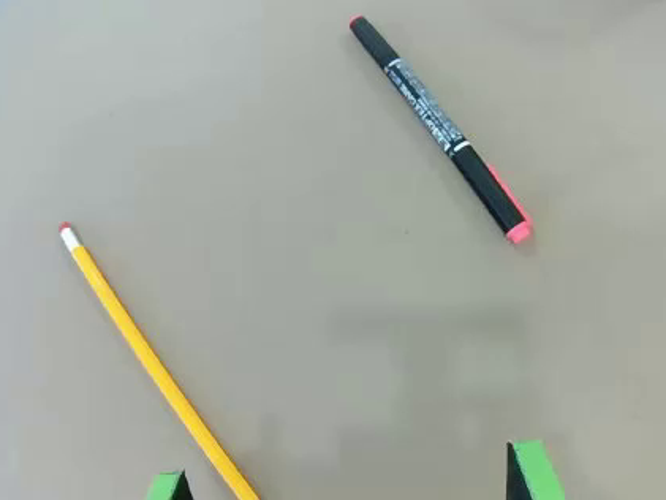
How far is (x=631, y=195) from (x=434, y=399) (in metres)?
0.131

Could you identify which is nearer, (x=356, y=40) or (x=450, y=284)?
(x=450, y=284)

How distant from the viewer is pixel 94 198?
28.6cm

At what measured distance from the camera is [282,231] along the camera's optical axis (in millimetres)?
264

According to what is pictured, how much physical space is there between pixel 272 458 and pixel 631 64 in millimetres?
258

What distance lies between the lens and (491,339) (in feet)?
0.783

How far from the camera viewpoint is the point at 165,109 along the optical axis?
0.288m

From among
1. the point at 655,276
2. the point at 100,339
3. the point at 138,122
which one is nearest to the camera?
the point at 655,276

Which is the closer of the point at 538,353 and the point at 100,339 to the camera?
the point at 538,353

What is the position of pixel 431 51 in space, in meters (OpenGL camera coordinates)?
(0.048, 0.099, -0.270)

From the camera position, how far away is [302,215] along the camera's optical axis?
0.865ft

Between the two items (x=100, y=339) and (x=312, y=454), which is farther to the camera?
(x=100, y=339)

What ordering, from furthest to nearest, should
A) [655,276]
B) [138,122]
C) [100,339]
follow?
1. [138,122]
2. [100,339]
3. [655,276]

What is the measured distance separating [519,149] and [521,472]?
170 mm

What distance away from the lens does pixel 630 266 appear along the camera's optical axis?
0.234 m

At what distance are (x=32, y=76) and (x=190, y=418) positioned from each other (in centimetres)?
23.0

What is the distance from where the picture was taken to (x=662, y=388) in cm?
22.1

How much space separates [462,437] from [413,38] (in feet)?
0.626

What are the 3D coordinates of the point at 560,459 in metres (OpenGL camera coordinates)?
(0.099, -0.089, -0.223)

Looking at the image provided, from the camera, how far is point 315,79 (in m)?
0.277

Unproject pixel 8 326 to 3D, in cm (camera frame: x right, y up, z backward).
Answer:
(-18.0, -3.9, -28.1)

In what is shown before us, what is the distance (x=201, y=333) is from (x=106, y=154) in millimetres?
112

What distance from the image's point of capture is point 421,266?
0.820 ft
